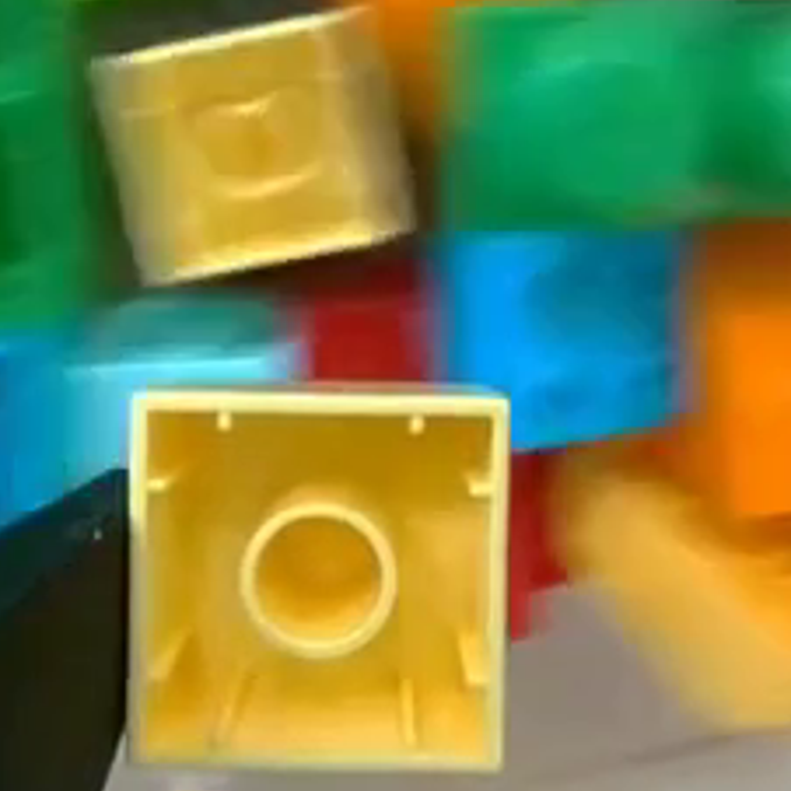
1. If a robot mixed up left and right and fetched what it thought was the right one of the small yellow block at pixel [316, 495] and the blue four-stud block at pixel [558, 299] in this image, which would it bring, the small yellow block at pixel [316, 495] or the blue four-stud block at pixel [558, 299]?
The small yellow block
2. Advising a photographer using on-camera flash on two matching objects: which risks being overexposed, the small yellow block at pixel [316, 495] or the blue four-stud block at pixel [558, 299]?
The small yellow block
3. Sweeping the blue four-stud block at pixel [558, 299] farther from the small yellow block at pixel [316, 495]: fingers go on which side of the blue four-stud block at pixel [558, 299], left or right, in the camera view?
Left
